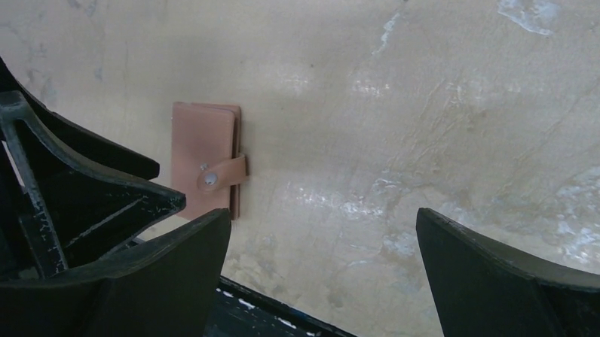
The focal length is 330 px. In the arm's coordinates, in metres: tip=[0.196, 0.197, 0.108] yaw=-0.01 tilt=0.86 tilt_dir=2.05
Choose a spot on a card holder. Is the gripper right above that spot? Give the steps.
Card holder: pixel (207, 159)
Going straight down, the gripper lands at: (387, 188)
Gap right in the picture ≈ -0.150 m
Gap up in the picture ≈ 0.016 m
Picture right, in the arm's axes = (cos(yaw), sin(yaw)) = (cos(-0.01), sin(-0.01)) = (1.000, -0.010)
Picture up, in the arm's axes = (-sin(yaw), cos(yaw)) = (0.010, 1.000)
Move = gap right × picture right + gap up × picture up = -0.150 × (1.000, -0.010) + 0.016 × (0.010, 1.000) = (-0.150, 0.018) m
Target = tip + move = (0.196, 0.197) + (-0.150, 0.018) = (0.046, 0.215) m
Length of the move = √((-0.150)² + 0.018²) = 0.151 m
Lined up (within 0.02 m)? 0.151 ≥ 0.02, so no
